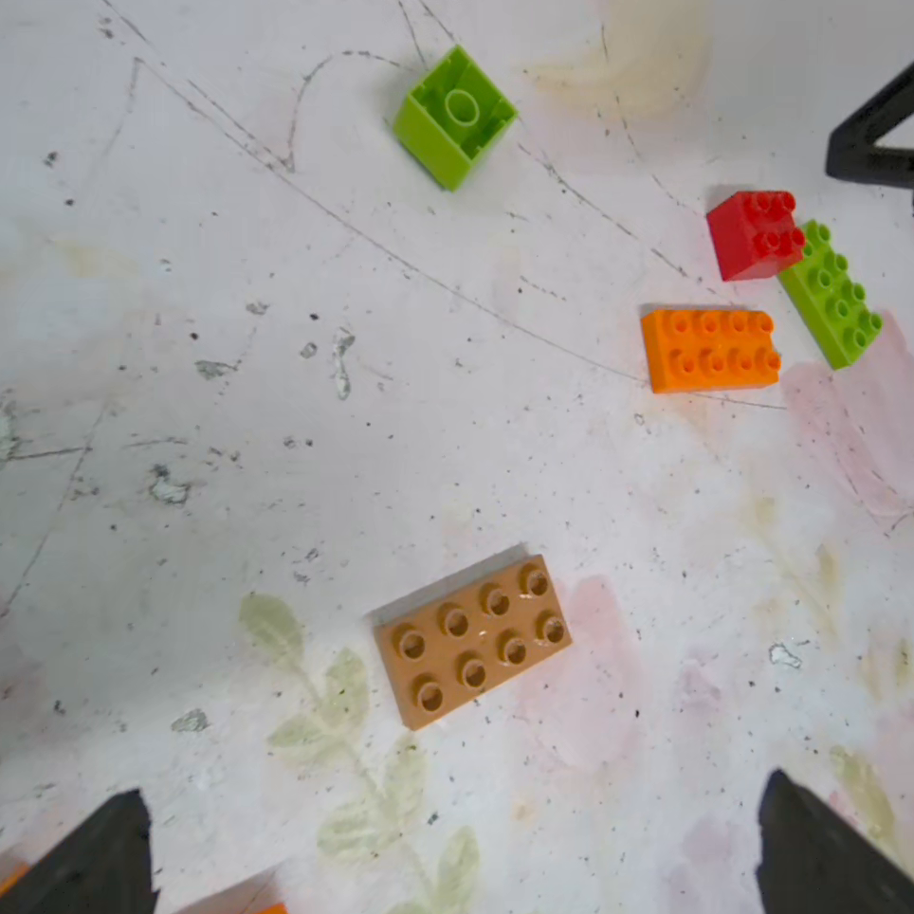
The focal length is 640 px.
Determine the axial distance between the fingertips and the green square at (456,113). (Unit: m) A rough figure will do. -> 0.20 metres.
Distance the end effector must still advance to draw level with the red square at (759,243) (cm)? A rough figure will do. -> 23 centimetres.
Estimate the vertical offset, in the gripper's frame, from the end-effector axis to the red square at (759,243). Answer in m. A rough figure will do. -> Up: 0.04 metres.
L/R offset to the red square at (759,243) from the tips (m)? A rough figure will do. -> Right: 0.13 metres.
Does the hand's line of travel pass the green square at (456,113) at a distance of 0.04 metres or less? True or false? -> False.
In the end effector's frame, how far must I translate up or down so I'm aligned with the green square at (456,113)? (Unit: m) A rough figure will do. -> Up: 0.09 metres.
